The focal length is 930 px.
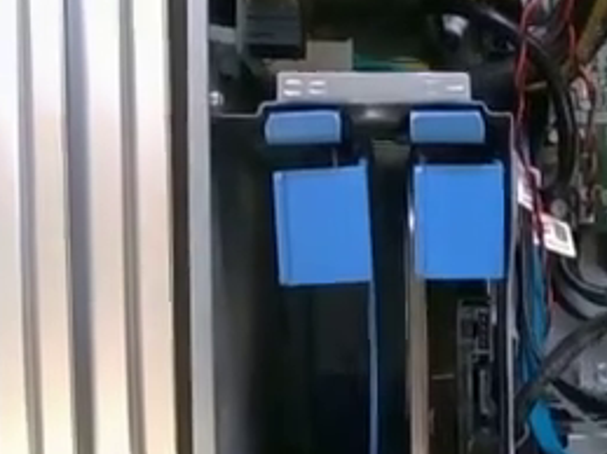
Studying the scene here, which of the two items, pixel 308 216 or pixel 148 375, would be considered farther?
pixel 148 375

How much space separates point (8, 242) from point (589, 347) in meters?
0.225

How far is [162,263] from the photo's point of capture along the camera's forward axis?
37.0cm

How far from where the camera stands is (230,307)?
0.227m

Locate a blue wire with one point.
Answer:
[547, 436]

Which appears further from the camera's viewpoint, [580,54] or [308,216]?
[580,54]

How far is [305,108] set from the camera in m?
0.212

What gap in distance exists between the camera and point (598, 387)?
34.8 centimetres

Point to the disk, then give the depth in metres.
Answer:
(467, 406), 0.214 metres

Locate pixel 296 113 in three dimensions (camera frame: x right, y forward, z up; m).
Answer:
(-0.001, 0.210, 0.025)

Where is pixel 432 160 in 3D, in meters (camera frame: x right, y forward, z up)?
(0.030, 0.214, 0.015)

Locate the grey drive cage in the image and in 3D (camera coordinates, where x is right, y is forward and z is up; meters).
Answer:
[369,87], at (0.015, 0.213, 0.032)

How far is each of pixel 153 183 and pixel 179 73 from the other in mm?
170

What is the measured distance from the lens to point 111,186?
373 millimetres

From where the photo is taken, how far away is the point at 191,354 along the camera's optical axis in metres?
0.204

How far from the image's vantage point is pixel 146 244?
371mm

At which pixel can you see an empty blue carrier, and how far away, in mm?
(319, 221), 212 mm

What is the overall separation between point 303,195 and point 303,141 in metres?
0.012

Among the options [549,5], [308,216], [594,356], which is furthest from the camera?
[594,356]

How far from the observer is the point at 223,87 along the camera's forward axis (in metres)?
0.221

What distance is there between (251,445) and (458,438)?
0.083m
